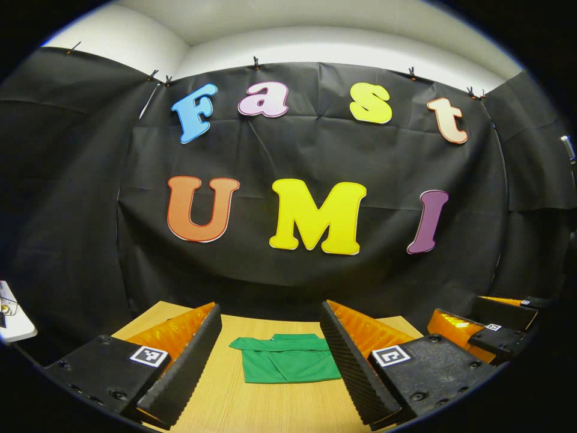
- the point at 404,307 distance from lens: 66 cm
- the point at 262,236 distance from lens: 62 cm
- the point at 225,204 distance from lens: 61 cm
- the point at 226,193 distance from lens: 61 cm
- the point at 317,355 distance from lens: 41 cm
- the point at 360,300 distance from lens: 64 cm
